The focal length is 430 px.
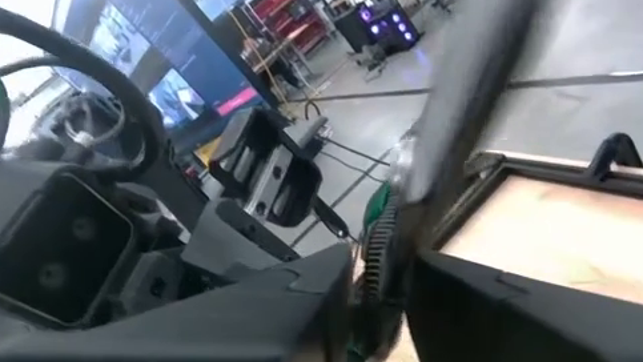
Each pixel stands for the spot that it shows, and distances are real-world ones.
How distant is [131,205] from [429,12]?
5.551 m

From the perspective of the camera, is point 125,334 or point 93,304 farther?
point 93,304

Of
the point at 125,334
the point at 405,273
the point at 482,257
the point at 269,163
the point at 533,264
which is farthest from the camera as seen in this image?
the point at 482,257

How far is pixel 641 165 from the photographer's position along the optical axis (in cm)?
50.8

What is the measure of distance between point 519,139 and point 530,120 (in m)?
0.157

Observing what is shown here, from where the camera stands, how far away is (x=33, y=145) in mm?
164

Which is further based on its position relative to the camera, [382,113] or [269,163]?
[382,113]

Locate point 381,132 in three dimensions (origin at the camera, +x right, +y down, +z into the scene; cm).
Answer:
(49.0, -39.4, 352.1)

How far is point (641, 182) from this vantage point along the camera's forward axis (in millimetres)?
461

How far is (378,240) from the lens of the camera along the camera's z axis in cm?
9.1

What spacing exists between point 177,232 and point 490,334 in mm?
146

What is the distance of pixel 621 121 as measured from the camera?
1870mm

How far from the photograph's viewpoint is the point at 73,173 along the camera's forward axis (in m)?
0.150

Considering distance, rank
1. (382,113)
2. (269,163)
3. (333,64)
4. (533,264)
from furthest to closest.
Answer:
1. (333,64)
2. (382,113)
3. (533,264)
4. (269,163)

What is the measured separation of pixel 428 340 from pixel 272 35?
5387 mm

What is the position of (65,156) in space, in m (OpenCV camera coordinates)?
(-0.095, -0.009, 0.163)

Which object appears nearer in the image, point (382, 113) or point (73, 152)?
point (73, 152)

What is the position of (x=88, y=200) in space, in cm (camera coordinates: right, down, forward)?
(-8.2, 0.7, 15.5)

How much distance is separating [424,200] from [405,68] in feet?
14.553

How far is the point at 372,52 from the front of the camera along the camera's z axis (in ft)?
16.551

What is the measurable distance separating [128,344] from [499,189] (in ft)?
2.158

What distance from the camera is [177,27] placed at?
762 millimetres

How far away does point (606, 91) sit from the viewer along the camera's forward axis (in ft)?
6.878
